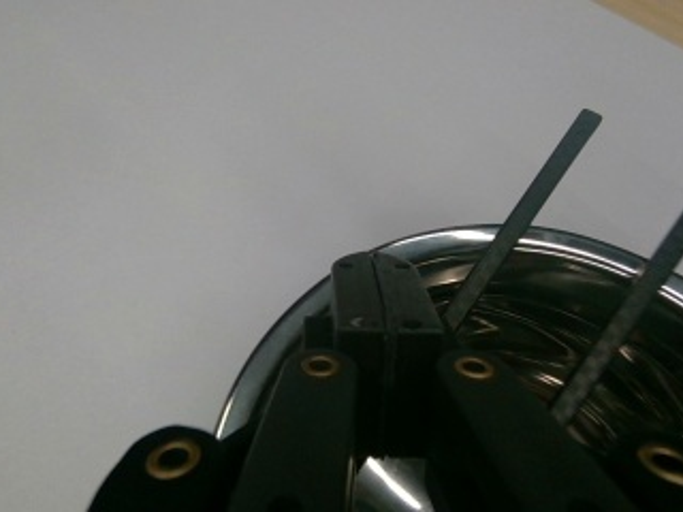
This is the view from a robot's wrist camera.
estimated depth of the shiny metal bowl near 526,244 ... 119 millimeters
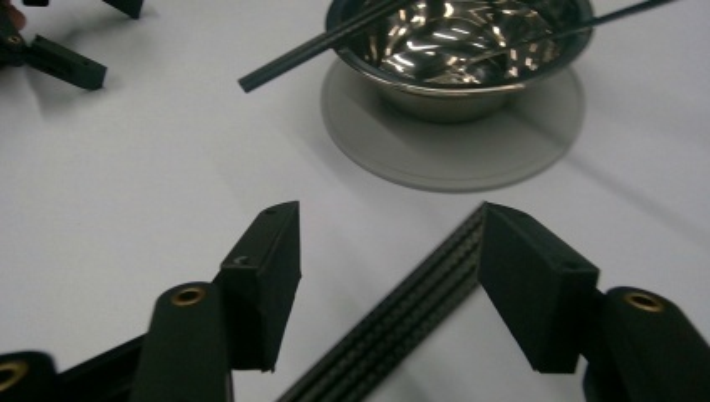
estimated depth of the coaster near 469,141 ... 202 millimeters
